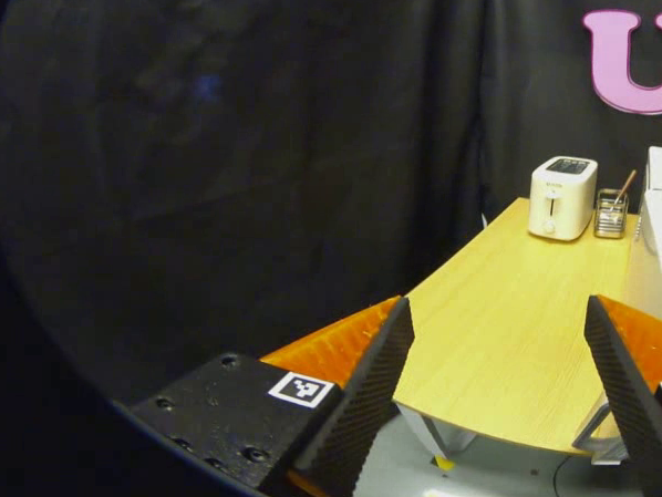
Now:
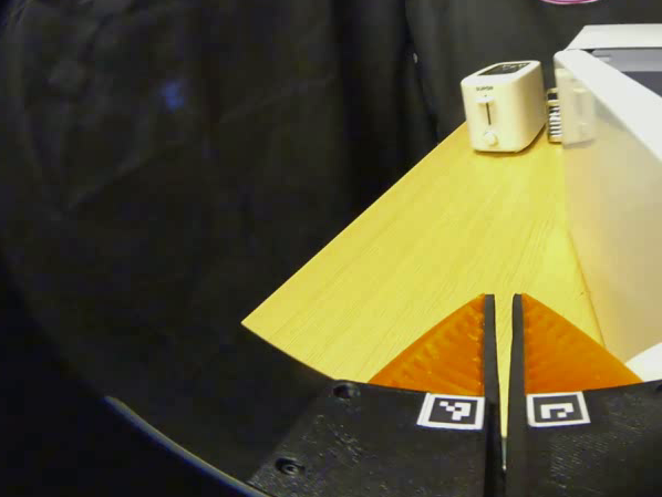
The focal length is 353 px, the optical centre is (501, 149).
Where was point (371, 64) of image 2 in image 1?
[444, 133]
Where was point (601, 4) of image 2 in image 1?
[660, 118]
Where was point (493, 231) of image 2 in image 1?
[553, 309]
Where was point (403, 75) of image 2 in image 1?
[468, 146]
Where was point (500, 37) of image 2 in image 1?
[564, 131]
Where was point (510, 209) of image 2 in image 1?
[566, 292]
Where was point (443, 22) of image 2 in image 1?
[515, 104]
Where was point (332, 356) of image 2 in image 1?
[422, 402]
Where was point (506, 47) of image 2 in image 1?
[567, 141]
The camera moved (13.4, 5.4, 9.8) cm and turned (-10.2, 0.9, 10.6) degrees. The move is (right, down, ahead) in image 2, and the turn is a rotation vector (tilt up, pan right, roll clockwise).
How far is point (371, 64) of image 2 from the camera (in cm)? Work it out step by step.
Match in image 1: (444, 133)
Lens distortion: too large to triangulate
Depth by eye ≈ 81.5 cm
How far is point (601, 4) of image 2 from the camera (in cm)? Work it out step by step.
Match in image 1: (660, 118)
Lens distortion: too large to triangulate
Depth by eye ≈ 72.5 cm
